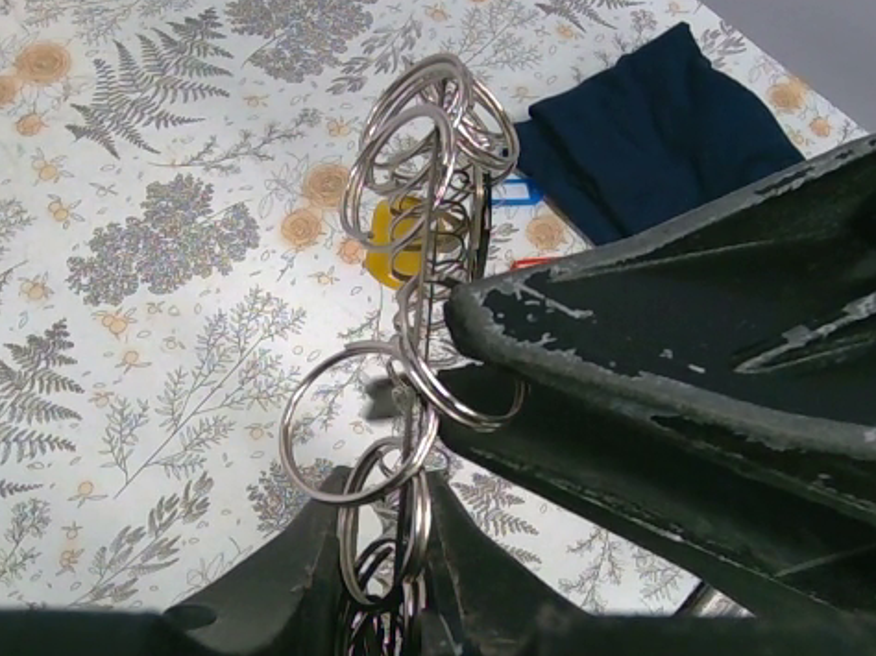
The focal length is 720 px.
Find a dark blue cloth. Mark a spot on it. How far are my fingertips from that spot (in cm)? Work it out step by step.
Where the fingertips would meet: pixel (378, 486), depth ≈ 14.9 cm
Dark blue cloth: pixel (657, 135), depth ≈ 53.1 cm
Ahead = object depth - fingertip depth = 53.1 - 14.9 = 38.2 cm
Right of the fingertips ≈ 19.7 cm
Down from the fingertips ≈ -21.2 cm
Distance = √(ahead² + right² + down²) = √(38.2² + 19.7² + (-21.2)²) = 47.9 cm
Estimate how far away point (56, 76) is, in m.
0.529
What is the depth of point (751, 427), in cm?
8.3
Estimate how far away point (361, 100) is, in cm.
54.8
